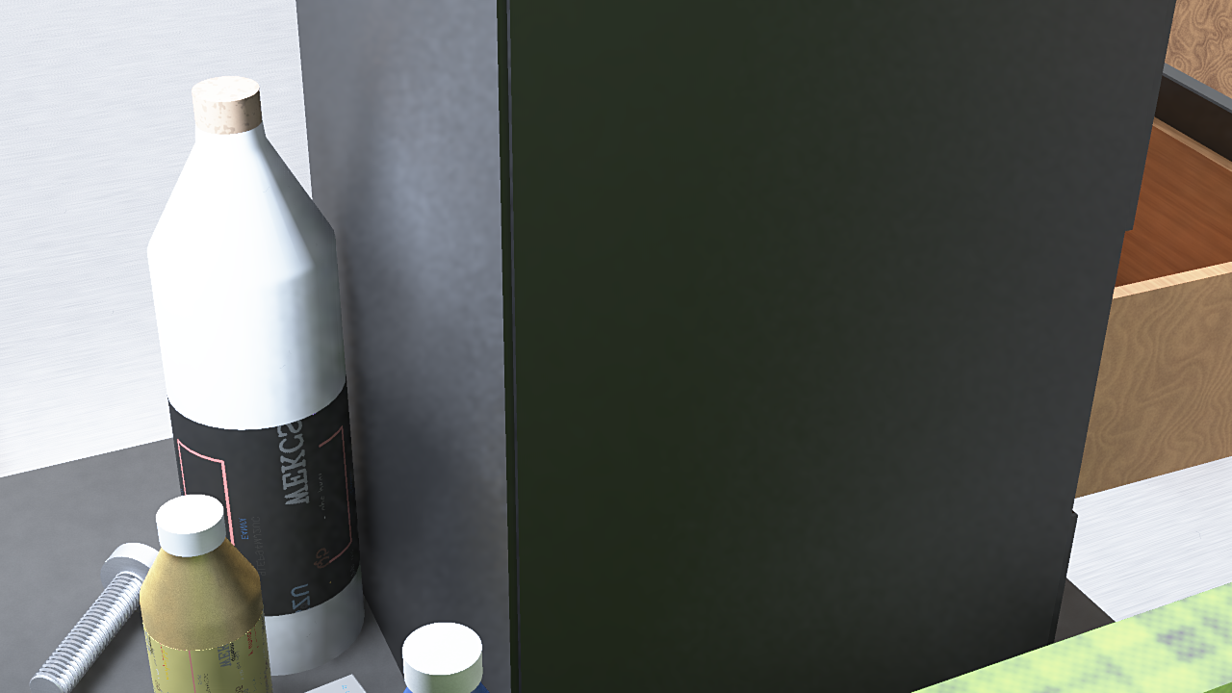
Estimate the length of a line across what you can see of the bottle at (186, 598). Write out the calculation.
Actual size ≈ 5.4 cm
Opposite edges: (141, 604), (260, 590)
Apparent size = √((260 − 141)² + (604 − 590)²) = 120 px
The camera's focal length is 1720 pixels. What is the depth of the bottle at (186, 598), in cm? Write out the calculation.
Distance from the camera = focal length × actual size / apparent size = 1720 × 5.4 / 120 = 77.4 cm
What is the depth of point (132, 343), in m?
2.610
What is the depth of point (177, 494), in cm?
104.0
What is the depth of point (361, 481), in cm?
90.6
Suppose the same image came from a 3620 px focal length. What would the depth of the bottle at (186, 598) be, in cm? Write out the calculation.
Distance from the camera = focal length × actual size / apparent size = 3620 × 5.4 / 120 = 162.9 cm
